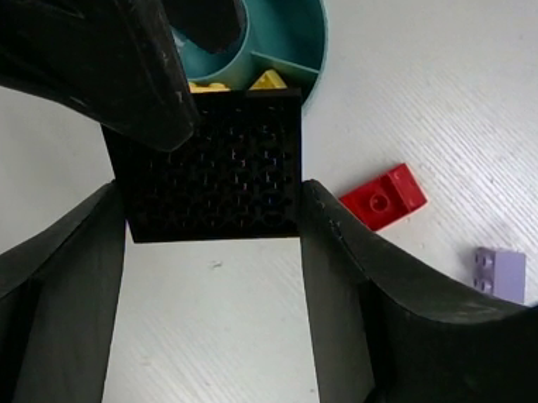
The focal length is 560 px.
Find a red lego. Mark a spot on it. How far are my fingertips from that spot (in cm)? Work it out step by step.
Where the fingertips would meet: at (214, 194), depth ≈ 14.9 cm
Red lego: at (386, 199), depth ≈ 37.4 cm
Forward = object depth − fingertip depth = 37.4 − 14.9 = 22.5 cm
Right of the fingertips ≈ 10.8 cm
Down from the fingertips ≈ 3.2 cm
Total distance = √(forward² + right² + down²) = √(22.5² + 10.8² + 3.2²) = 25.2 cm
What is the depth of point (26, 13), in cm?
9.9
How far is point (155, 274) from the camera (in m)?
0.408
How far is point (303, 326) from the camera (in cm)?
39.2
